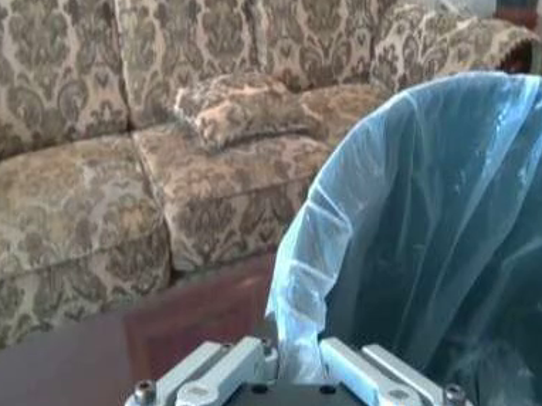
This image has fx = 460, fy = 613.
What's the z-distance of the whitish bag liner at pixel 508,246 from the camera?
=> about 31 centimetres
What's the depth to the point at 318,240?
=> about 25 centimetres
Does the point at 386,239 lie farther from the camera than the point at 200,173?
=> no
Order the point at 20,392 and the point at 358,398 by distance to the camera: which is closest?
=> the point at 358,398
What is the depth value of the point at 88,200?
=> about 125 centimetres
